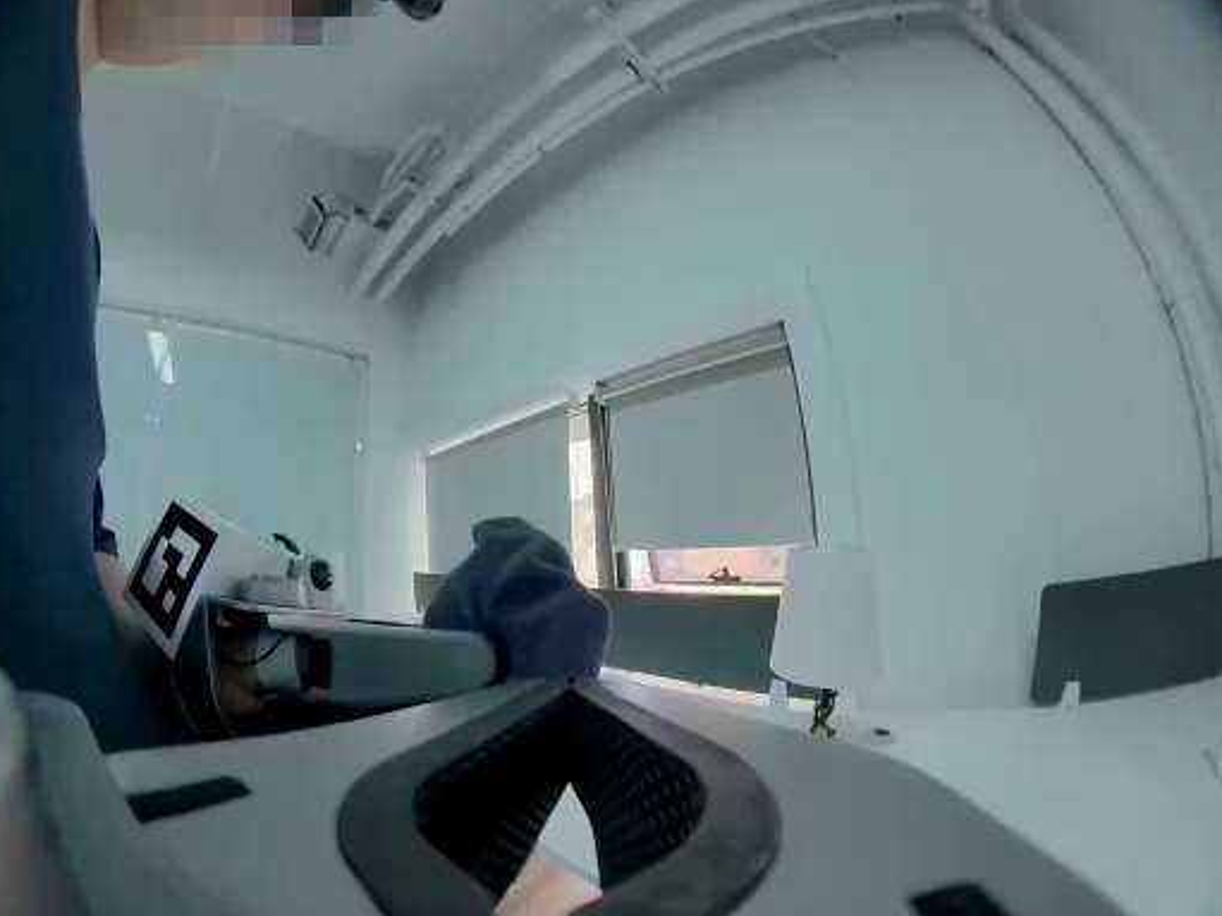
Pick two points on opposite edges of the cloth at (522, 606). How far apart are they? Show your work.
True span ~ 7.5 cm
Opposite edges: (460, 565), (604, 661)
Span in pixels = sqrt((604 - 460)**2 + (661 - 565)**2) = 173 px
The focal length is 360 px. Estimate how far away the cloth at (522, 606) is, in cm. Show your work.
Distance from the camera = focal length * true span / span in pixels = 360 * 7.5 / 173 = 15.6 cm
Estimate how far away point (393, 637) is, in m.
0.126
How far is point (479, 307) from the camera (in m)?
1.695
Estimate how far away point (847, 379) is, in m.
0.713
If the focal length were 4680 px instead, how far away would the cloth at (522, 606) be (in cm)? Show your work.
Distance from the camera = focal length * true span / span in pixels = 4680 * 7.5 / 173 = 202.9 cm
